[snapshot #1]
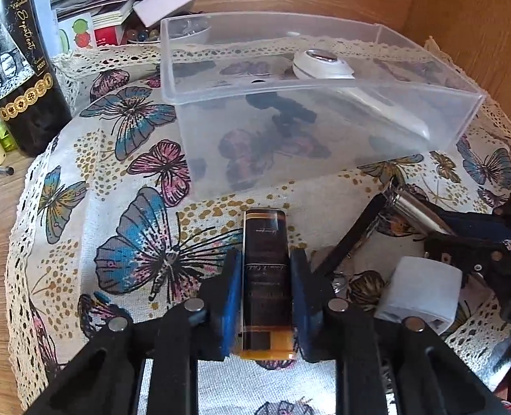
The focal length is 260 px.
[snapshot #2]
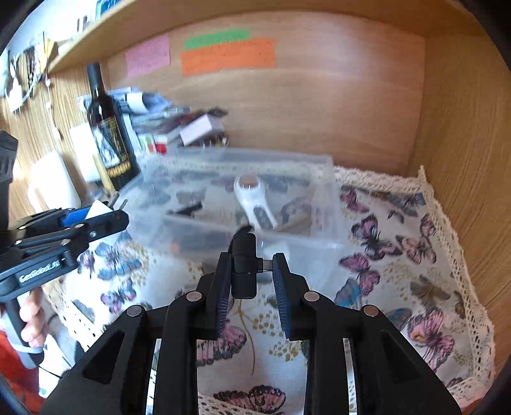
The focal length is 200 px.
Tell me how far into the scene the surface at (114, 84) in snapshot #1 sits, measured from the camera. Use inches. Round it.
8

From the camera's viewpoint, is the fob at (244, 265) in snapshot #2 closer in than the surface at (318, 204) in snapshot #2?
Yes.

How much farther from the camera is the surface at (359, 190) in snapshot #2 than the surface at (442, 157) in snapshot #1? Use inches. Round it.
5

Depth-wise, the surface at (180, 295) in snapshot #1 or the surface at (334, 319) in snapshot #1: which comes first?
surface at (334, 319) in snapshot #1

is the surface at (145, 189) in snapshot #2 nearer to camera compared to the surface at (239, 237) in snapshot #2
No.

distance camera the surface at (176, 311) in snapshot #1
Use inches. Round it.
3

